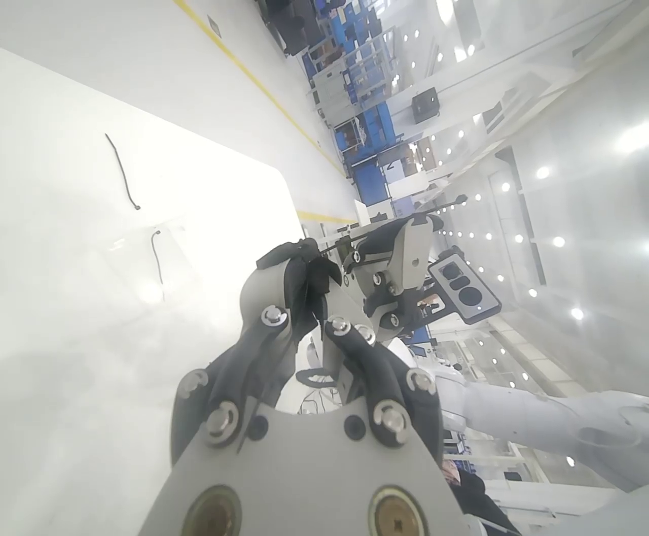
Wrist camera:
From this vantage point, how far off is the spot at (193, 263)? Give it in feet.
About 1.1 feet
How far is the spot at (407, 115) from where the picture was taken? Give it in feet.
About 15.8 feet
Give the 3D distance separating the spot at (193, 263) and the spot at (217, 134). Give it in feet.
About 5.4 feet
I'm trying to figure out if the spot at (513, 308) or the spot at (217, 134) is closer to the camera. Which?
The spot at (217, 134)
